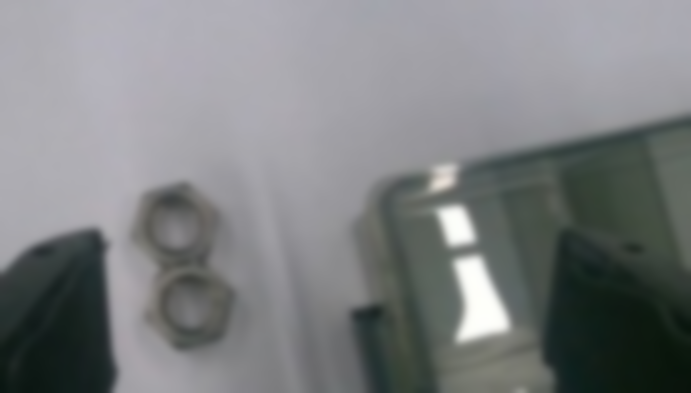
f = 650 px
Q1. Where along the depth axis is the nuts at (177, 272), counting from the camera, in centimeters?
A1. 15.8 centimetres

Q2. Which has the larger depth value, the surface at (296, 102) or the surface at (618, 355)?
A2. The surface at (296, 102)

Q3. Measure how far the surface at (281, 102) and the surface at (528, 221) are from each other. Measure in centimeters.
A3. 7.8 centimetres

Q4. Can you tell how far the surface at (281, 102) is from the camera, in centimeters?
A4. 18.3 centimetres

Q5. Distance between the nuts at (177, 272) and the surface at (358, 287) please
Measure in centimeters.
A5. 5.0 centimetres

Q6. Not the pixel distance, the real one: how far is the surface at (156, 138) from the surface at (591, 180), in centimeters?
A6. 12.5 centimetres

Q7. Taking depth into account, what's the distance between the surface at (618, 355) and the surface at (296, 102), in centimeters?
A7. 11.9 centimetres

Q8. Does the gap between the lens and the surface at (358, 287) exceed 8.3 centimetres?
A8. Yes

